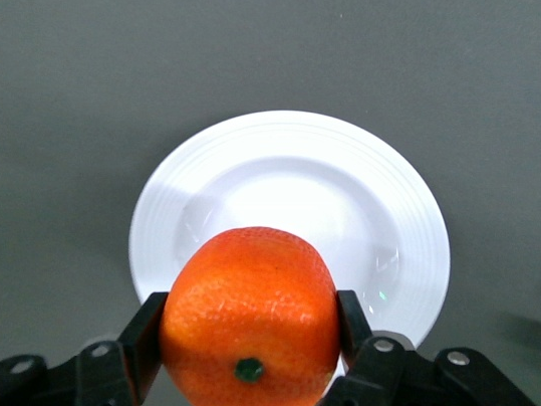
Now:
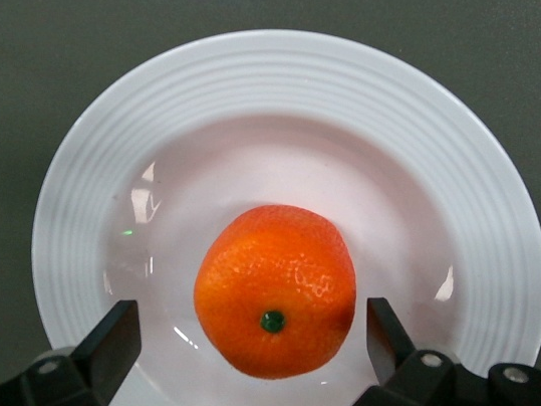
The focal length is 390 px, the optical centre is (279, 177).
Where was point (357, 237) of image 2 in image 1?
[338, 229]
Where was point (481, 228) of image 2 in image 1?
[412, 225]
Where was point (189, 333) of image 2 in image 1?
hidden
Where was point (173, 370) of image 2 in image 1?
hidden
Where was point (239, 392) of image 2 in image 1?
hidden
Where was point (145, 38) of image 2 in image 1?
[196, 99]
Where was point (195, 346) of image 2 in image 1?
hidden
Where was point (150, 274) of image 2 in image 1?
hidden
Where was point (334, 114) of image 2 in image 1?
[324, 157]
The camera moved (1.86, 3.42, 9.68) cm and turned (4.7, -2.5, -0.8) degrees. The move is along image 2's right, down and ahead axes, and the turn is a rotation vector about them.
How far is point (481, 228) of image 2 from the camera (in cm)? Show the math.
Match in image 1: (412, 225)
Lens distortion: small
Without the rotation = (412, 225) rotated by (-4.7, 2.5, 0.8) degrees = (432, 261)
Shift in x = 432 - 481 = -49 px
Pixels from centre = 432 - 279 = 153 px
Depth = (focal length * move right - pixels from centre * move ahead) / shift = (390 * 1.86 - 153 * 9.68) / (-49) = (725.4 - 1481.04) / (-49) = -755.64 / (-49) = 15.4 cm
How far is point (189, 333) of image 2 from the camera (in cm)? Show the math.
Match in image 1: hidden, so can't triangulate
Depth: about 19.8 cm
